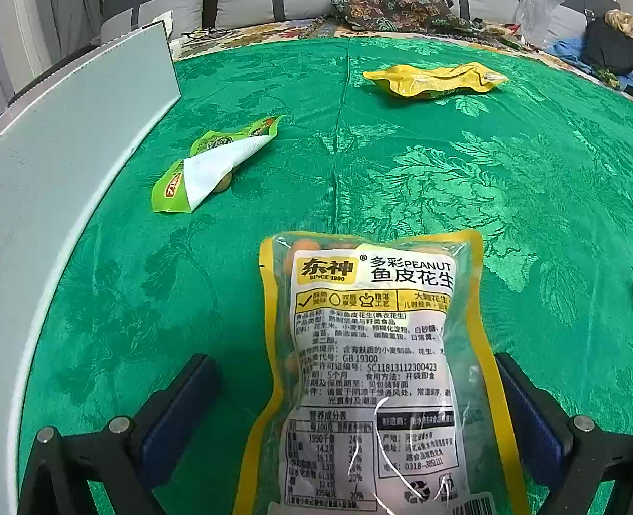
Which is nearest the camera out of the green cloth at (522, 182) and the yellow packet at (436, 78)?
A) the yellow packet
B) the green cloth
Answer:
B)
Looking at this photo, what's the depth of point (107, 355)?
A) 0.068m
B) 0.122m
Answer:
B)
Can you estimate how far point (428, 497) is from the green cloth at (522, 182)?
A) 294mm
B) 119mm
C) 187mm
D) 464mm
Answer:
C)
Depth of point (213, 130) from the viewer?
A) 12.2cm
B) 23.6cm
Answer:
B)
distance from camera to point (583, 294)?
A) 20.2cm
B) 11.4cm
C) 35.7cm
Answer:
B)
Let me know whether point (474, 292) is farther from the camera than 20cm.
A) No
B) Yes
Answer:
A)
